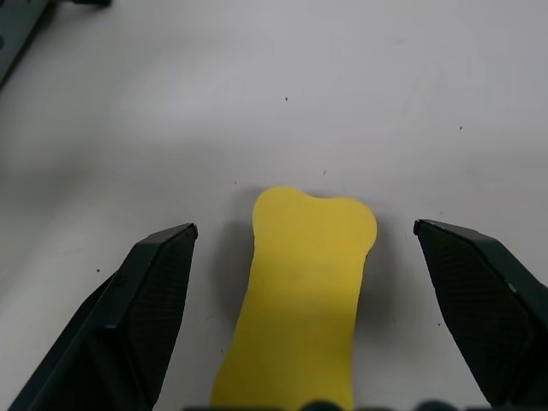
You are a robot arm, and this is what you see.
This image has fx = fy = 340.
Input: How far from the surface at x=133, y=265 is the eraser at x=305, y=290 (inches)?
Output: approximately 2 in
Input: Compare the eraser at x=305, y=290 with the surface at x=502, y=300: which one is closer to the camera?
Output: the surface at x=502, y=300
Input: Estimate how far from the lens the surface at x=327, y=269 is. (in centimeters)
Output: approximately 10 cm
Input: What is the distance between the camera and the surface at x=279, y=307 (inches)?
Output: approximately 4 in
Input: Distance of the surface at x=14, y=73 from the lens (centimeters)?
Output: approximately 16 cm
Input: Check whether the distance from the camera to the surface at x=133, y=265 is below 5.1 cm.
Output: no
